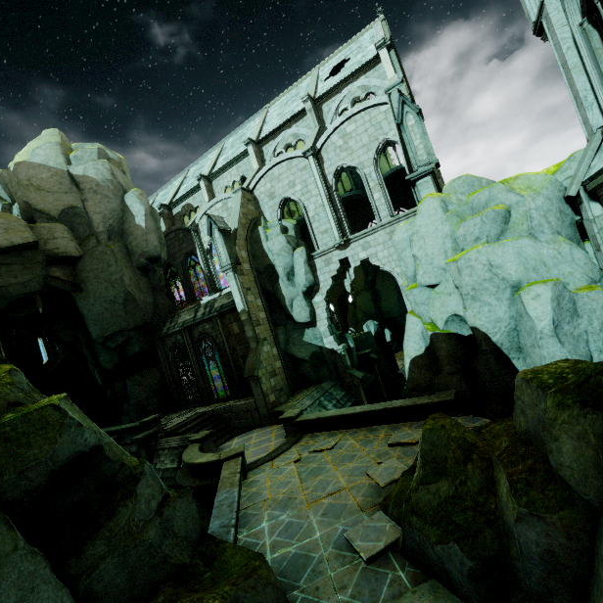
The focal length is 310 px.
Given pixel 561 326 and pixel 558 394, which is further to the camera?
pixel 561 326

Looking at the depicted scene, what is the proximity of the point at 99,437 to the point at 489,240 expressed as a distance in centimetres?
1203

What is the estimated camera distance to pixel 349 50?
25.9 meters

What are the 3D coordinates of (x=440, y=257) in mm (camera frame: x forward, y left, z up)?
(12221, -5486, 1708)

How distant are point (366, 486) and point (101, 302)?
21373mm

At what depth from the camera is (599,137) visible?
8.79 meters

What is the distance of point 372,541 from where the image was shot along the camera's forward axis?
6449mm

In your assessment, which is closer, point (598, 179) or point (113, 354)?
point (598, 179)

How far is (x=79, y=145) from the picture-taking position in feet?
84.5

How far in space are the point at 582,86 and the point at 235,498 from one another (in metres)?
15.8

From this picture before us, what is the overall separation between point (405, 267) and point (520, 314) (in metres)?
5.17

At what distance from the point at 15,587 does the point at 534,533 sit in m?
6.57

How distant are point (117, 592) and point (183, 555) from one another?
123 centimetres

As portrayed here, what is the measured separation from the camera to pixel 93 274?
21925 mm

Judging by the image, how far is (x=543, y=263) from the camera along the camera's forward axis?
9.43 meters

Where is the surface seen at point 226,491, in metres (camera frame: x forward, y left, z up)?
(9.83, 2.35, -6.00)

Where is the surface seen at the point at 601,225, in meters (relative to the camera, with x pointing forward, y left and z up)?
(9.00, -8.74, 2.21)

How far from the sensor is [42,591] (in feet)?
13.7

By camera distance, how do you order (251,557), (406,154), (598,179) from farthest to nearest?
(406,154)
(598,179)
(251,557)

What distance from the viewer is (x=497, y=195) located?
1065cm

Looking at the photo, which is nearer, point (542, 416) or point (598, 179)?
point (542, 416)

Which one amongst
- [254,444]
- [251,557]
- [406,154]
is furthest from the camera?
[254,444]

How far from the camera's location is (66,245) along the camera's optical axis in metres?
21.3
